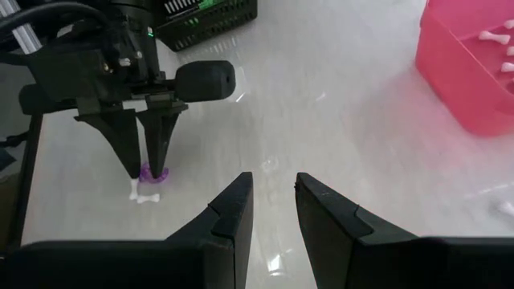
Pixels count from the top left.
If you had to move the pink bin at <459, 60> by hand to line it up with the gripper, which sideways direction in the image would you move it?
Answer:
left
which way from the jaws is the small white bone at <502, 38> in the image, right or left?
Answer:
right
